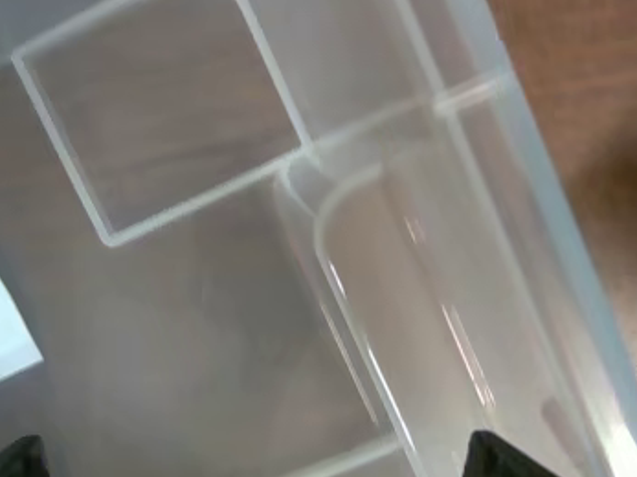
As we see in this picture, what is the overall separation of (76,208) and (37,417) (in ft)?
0.261

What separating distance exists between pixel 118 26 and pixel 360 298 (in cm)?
12.3

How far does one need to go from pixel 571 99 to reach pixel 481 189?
41 millimetres

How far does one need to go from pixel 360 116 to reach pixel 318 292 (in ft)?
0.200

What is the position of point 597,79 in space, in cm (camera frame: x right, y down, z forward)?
(9.0, -5.2, 20.4)

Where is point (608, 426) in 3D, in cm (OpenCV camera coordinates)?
(10.2, 6.7, 21.8)

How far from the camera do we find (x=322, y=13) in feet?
0.649

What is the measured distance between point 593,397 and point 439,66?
12.6 cm

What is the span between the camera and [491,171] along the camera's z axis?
205 mm

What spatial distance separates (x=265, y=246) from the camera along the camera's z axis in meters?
0.205

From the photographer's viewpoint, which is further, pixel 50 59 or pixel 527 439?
pixel 527 439

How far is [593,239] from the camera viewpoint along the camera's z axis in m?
0.211

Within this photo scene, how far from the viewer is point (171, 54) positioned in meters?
0.196

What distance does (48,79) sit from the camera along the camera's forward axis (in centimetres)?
19.5

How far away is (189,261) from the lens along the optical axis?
204mm

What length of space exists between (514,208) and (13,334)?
181mm

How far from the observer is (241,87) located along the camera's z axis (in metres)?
0.198

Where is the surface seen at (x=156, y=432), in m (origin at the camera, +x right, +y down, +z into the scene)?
(-0.059, 0.071, 0.211)

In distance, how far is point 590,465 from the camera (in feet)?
0.718
